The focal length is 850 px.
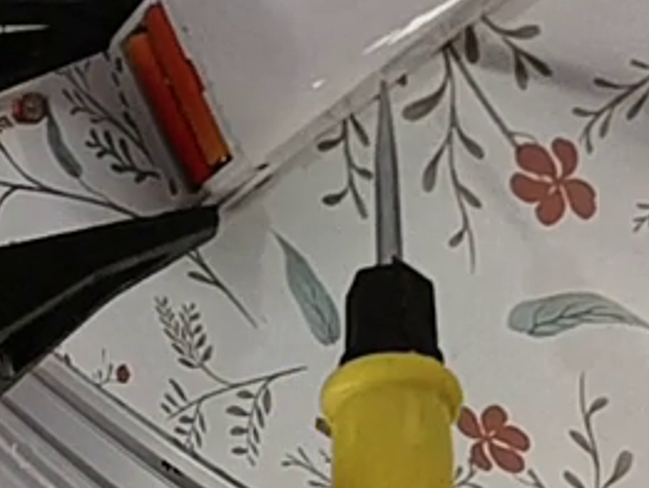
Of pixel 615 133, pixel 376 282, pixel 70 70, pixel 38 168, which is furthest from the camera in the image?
pixel 38 168

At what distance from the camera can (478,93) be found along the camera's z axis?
0.168 meters

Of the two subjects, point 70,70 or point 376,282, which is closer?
point 376,282

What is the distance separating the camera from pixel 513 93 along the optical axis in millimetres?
163

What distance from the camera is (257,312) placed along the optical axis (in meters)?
0.227

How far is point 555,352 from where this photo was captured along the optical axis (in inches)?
6.80

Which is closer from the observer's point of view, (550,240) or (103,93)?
(550,240)

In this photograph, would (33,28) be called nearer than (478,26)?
No

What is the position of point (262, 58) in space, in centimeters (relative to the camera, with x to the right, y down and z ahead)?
(-1.4, -4.0, 18.0)

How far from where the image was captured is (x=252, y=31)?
7.08 inches

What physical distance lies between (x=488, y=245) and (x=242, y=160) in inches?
2.30

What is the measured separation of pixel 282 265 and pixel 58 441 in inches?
6.25

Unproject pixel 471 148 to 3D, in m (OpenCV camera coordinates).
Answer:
(0.030, -0.020, 0.173)

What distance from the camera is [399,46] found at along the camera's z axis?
159 millimetres

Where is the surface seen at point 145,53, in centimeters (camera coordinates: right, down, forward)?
(-4.5, -4.6, 20.5)

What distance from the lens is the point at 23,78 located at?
226mm

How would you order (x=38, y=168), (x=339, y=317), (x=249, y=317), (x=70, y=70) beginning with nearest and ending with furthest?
(x=339, y=317)
(x=249, y=317)
(x=70, y=70)
(x=38, y=168)

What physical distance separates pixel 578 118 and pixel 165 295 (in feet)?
0.460

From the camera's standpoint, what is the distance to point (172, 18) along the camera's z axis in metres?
0.195

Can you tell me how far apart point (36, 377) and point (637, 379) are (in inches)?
9.30

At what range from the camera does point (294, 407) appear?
0.748 ft

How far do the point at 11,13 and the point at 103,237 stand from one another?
6.3 cm
